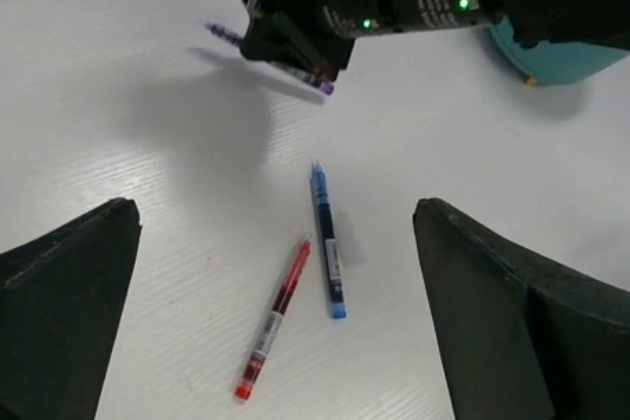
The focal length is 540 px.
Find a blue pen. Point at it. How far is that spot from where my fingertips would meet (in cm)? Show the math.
Where the fingertips would meet: pixel (274, 208), depth ≈ 14.9 cm
Blue pen: pixel (317, 179), depth ≈ 42.1 cm
Forward = object depth − fingertip depth = 42.1 − 14.9 = 27.2 cm
Right of the fingertips ≈ 2.2 cm
Down from the fingertips ≈ 0.7 cm
Distance = √(forward² + right² + down²) = √(27.2² + 2.2² + 0.7²) = 27.3 cm
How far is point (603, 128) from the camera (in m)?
0.589
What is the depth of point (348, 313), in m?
0.395
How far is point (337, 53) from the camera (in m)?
0.344
